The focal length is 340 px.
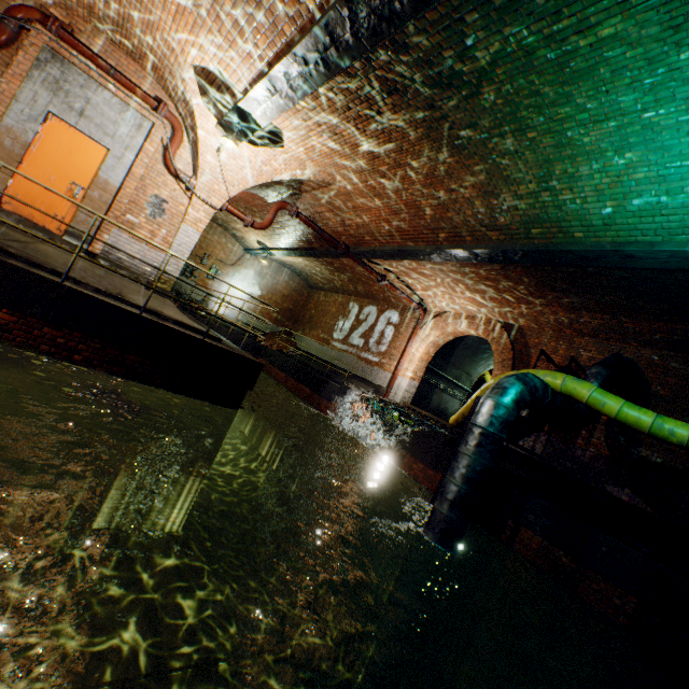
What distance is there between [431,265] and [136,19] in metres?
8.33

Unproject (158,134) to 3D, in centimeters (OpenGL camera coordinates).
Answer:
(-419, 475, -778)

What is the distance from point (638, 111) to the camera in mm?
3918

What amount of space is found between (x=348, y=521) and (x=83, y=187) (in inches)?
436

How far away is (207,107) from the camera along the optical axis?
7.24 metres

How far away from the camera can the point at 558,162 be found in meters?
5.02

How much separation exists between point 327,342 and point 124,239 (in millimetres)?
11813

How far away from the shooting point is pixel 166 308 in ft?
26.8

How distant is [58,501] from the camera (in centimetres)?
641

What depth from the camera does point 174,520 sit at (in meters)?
7.78

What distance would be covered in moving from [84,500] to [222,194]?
7.30 meters

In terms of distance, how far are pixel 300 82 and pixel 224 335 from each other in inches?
549

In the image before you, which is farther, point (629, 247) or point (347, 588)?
point (347, 588)

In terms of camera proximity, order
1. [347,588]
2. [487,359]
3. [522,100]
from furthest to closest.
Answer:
[487,359]
[347,588]
[522,100]

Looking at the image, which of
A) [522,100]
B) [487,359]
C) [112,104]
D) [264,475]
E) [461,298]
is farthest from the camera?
[487,359]

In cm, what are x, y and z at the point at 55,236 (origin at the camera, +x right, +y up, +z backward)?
(-604, 226, -720)

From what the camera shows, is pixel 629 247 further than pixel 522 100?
Yes

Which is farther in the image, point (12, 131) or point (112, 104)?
point (112, 104)

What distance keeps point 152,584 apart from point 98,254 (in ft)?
23.0

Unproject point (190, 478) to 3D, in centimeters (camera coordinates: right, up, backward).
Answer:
(-348, -302, -777)

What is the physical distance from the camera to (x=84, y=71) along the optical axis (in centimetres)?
688

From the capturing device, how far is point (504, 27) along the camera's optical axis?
11.7 ft

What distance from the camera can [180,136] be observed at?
800 centimetres
